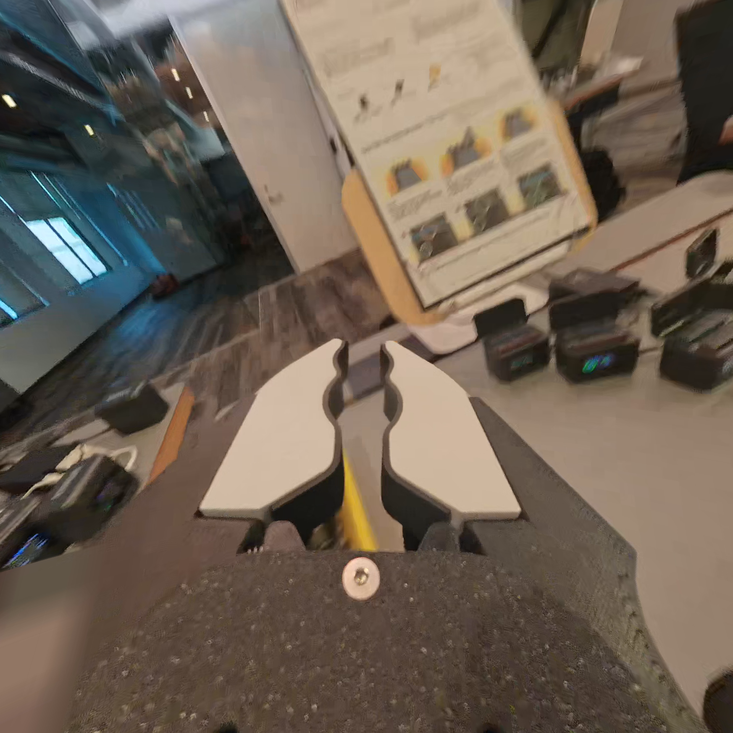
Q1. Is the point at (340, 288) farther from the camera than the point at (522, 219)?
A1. yes

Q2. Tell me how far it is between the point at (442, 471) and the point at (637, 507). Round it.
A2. 31 centimetres

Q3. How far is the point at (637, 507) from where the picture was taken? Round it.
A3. 26 centimetres

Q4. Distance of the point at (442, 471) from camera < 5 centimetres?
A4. no

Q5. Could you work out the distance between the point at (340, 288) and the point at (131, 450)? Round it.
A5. 270 centimetres

